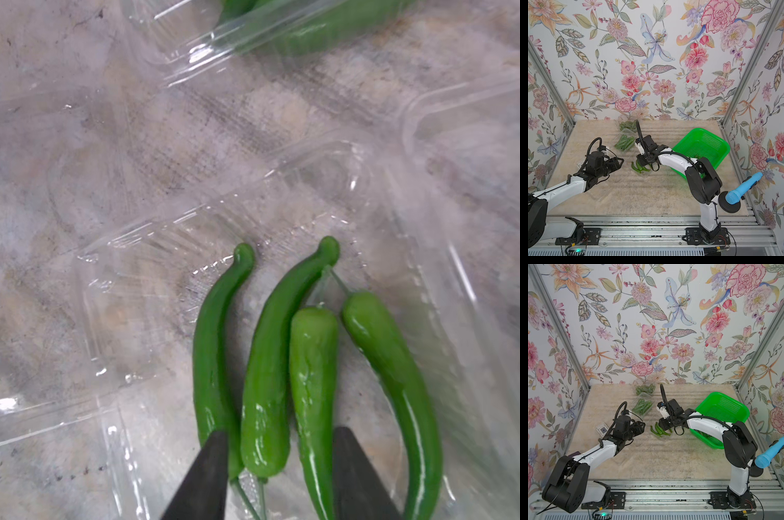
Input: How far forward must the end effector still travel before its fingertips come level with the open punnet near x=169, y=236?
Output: Measured along the approach axis, the fingertips are short of the open punnet near x=169, y=236 by 11.6 centimeters.
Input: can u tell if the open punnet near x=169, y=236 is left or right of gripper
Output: To grasp the open punnet near x=169, y=236, the jaws have to slide left.
